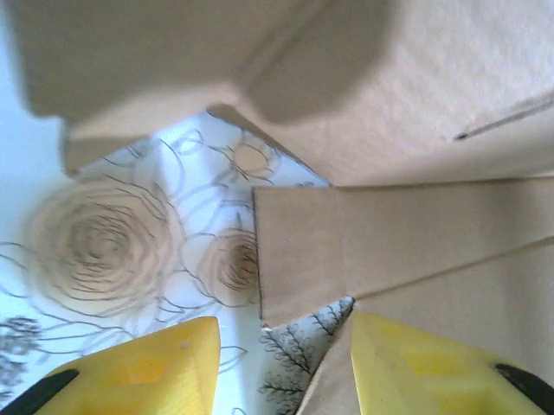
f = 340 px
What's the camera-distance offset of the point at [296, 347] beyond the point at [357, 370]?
3.5 centimeters

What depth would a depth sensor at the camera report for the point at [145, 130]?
10.2 centimeters

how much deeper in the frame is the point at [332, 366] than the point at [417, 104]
4.6 centimeters

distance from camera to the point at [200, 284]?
10.7 centimeters

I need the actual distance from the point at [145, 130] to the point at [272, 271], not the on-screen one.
6.3 centimeters

